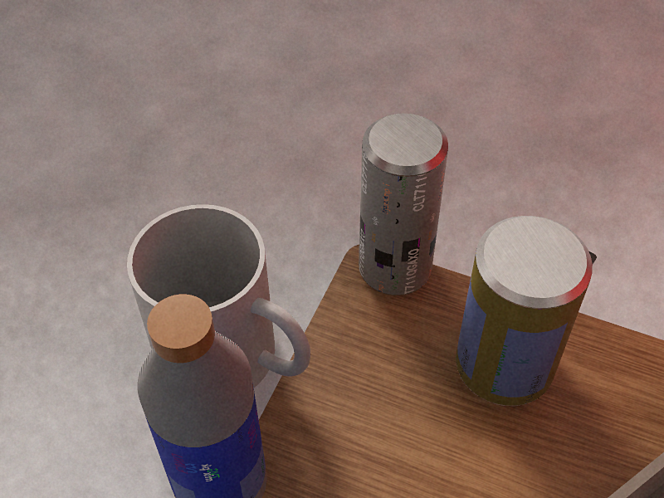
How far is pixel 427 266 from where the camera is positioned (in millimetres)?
632

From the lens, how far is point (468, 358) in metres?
0.577

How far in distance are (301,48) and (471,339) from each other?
36.3 centimetres

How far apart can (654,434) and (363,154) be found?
258 mm

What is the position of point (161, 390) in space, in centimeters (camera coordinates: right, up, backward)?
(-8.3, -6.8, -44.0)

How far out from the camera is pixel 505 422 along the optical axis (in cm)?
58.7

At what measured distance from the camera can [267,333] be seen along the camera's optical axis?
583mm

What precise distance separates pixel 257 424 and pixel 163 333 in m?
0.108

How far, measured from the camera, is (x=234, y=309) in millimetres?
524

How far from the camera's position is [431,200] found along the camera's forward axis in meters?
0.571

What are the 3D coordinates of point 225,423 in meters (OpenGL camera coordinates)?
(-0.053, -0.087, -0.453)

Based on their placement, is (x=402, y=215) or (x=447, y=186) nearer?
(x=402, y=215)

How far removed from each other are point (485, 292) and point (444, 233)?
0.563 feet

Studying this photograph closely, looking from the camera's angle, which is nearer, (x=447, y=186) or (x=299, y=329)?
(x=299, y=329)

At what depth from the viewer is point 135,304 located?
646 mm

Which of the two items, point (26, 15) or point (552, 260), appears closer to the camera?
point (552, 260)

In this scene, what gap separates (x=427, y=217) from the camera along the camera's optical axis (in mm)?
584
